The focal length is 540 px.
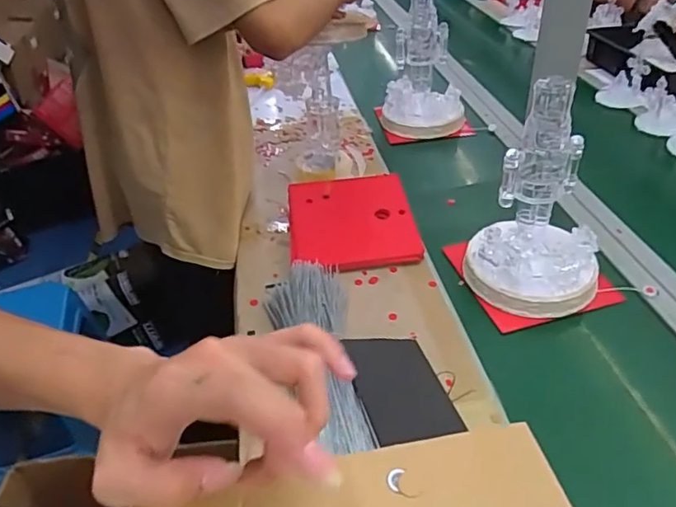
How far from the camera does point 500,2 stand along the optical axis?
2299 mm

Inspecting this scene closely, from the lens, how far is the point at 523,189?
0.802 m

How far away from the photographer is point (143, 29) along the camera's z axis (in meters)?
0.770

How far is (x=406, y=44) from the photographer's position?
1.307m

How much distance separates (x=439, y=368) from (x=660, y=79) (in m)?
0.921

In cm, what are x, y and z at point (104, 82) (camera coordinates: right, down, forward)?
(-36.3, -26.7, 84.1)

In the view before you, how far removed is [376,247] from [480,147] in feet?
1.875

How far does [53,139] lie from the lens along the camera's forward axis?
7.840 ft

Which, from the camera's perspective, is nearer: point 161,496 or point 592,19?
point 161,496

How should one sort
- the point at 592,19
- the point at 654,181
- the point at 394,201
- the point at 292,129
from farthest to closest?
the point at 592,19
the point at 292,129
the point at 654,181
the point at 394,201

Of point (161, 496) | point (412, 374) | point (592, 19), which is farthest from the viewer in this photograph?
point (592, 19)

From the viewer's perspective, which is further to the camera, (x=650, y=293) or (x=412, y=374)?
(x=650, y=293)

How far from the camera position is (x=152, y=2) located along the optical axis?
29.49 inches

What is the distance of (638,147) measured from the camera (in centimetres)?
126.4

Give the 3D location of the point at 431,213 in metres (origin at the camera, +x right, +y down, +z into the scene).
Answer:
(0.190, -0.081, 1.095)

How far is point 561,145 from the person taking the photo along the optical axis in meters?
0.744

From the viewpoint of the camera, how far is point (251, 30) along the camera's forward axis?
731 millimetres

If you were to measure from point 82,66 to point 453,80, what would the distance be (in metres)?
0.961

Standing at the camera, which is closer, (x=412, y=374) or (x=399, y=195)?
(x=412, y=374)

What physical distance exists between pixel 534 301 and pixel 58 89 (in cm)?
223.7

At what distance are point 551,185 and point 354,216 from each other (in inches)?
14.25

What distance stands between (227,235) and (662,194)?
3.114 feet

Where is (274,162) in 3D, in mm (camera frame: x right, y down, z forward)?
(-149, -215, 1279)
